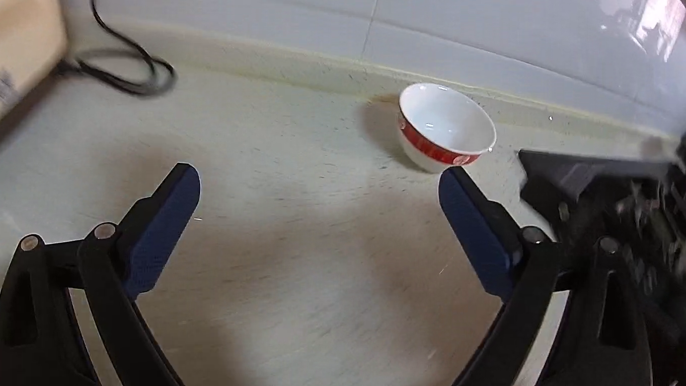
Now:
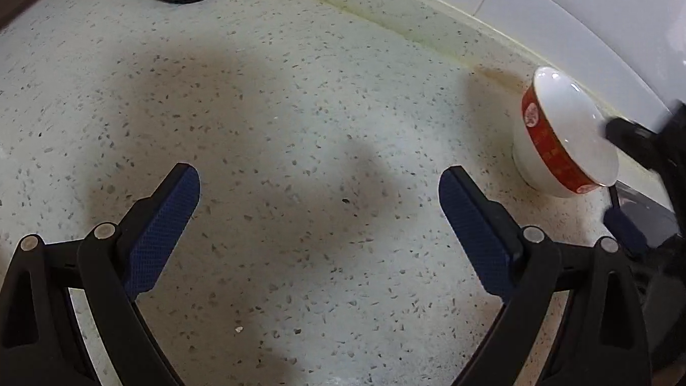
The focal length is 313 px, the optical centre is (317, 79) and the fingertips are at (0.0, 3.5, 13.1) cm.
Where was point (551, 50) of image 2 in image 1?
[427, 67]
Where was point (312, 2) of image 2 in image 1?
[240, 78]
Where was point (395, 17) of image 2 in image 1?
[301, 77]
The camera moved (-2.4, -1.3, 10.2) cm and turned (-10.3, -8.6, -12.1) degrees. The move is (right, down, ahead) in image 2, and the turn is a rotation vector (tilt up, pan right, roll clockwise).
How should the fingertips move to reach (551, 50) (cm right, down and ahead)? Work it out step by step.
Match in image 1: (427, 67)
Lens distortion: too large to triangulate
Depth ~ 24.3 cm
Right of the camera ~ 22.9 cm
Down from the camera ~ -2.8 cm
Offset = (right, down, depth) - fingertips = (22.9, -2.8, 24.3) - (0.0, 3.5, 13.1) = (22.9, -6.3, 11.2) cm
Is that point where the fingertips would close? no
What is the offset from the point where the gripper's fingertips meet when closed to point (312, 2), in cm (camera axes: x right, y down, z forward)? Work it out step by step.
Match in image 1: (240, 78)
Lens distortion: too large to triangulate
Depth ~ 26.6 cm
Right of the camera ~ -0.5 cm
Down from the camera ~ -6.7 cm
Offset = (right, down, depth) - fingertips = (-0.5, -6.7, 26.6) - (0.0, 3.5, 13.1) = (-0.5, -10.2, 13.5) cm
Is that point where the fingertips would close? no
